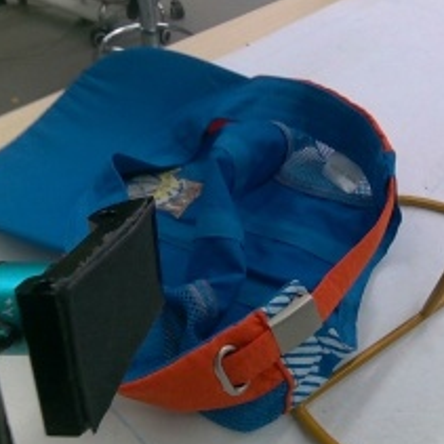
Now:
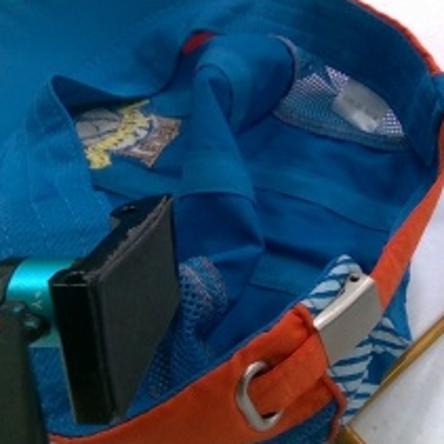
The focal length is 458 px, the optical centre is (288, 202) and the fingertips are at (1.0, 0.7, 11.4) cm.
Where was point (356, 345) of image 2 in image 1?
[303, 343]
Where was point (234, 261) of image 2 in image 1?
[224, 283]
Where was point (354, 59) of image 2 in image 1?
[337, 136]
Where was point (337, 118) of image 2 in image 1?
[326, 181]
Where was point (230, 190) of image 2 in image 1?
[226, 235]
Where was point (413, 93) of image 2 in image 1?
[374, 164]
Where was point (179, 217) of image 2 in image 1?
[191, 252]
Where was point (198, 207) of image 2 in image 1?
[205, 246]
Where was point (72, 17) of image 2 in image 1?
[130, 108]
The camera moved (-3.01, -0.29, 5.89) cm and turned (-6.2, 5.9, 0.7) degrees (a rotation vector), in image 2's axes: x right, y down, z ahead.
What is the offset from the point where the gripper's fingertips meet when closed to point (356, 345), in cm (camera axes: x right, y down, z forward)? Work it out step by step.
Same point in image 1: (303, 343)
Lens distortion: small
With the camera's turn undone = (303, 343) rotated by (6.2, -5.9, -0.7) degrees = (257, 291)
Disparity in x = 257 − 356 = -99 px
Pixels from centre = 257 − 288 = -31 px
Depth = (focal length × move right − pixels from centre × move ahead) / disparity = (458 × (-3.01) − (-31) × 5.89) / (-99) = (-1378.58 − (-182.59)) / (-99) = -1195.99 / (-99) = 12.1 cm
Right of the camera = (x − centre x) × depth / focal length = (356 − 288) × 12.1 / 458 = 1.8 cm
Down from the camera = (y − centre y) × depth / focal length = (345 − 202) × 12.1 / 458 = 3.8 cm
From the fingertips = (right, down, depth) − fingertips = (1.8, 3.8, 12.1) − (1.0, 0.7, 11.4) = (0.8, 3.1, 0.7) cm
If I closed now, would that point be between the fingertips? no
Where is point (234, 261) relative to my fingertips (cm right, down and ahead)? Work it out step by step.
Same point in image 1: (224, 283)
Lens distortion: small
With the camera's turn undone = (224, 283) rotated by (6.2, -5.9, -0.7) degrees = (177, 235)
Disparity in x = 177 − 234 = -57 px
Pixels from centre = 177 − 288 = -111 px
Depth = (focal length × move right − pixels from centre × move ahead) / disparity = (458 × (-3.01) − (-111) × 5.89) / (-57) = (-1378.58 − (-653.79)) / (-57) = -724.79 / (-57) = 12.7 cm
Right of the camera = (x − centre x) × depth / focal length = (234 − 288) × 12.7 / 458 = -1.5 cm
Down from the camera = (y − centre y) × depth / focal length = (261 − 202) × 12.7 / 458 = 1.6 cm
From the fingertips = (right, down, depth) − fingertips = (-1.5, 1.6, 12.7) − (1.0, 0.7, 11.4) = (-2.5, 0.9, 1.3) cm
If I closed now, would that point be between the fingertips? maybe
